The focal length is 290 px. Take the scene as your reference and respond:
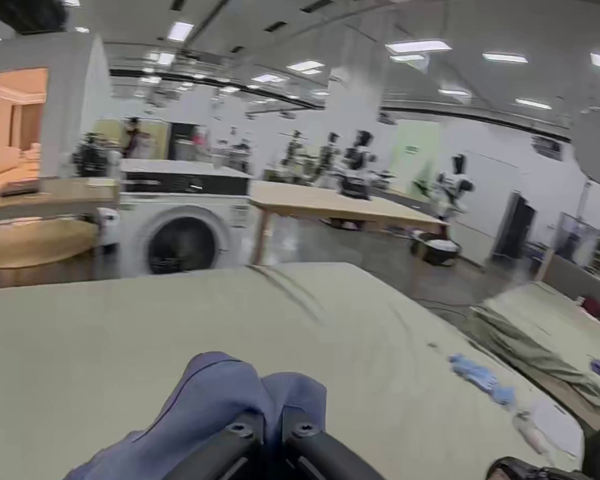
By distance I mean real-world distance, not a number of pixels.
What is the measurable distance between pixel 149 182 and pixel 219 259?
19.79 inches

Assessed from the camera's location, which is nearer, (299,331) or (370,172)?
(299,331)

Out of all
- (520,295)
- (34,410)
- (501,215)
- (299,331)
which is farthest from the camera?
(501,215)

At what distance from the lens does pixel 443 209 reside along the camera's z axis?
376.0 cm

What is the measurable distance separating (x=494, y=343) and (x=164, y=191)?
1.852 m

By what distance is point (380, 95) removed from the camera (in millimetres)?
6529

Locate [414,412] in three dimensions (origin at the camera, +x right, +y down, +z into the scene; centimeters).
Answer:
(23.9, 33.4, 49.1)

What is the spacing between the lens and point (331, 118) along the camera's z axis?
6.674 m

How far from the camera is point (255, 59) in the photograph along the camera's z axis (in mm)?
7848

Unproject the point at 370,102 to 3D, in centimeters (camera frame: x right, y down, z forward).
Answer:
(170.9, -330.1, 649.2)

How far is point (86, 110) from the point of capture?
4409mm

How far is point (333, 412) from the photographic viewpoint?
0.459m

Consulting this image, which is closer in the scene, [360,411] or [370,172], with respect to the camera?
[360,411]

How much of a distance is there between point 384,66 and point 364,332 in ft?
24.347

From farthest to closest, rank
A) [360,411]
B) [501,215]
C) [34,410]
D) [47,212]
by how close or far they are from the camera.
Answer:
[501,215], [47,212], [360,411], [34,410]

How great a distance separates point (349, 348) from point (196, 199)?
883mm

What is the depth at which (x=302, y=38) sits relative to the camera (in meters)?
6.986

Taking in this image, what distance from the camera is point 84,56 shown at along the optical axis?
3.795 meters

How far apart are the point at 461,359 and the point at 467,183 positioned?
3533 mm

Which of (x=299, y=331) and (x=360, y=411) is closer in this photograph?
(x=360, y=411)

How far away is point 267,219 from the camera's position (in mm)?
1473

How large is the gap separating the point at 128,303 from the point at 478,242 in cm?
504.3

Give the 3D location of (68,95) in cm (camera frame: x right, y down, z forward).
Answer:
(-409.5, -288.1, 387.5)
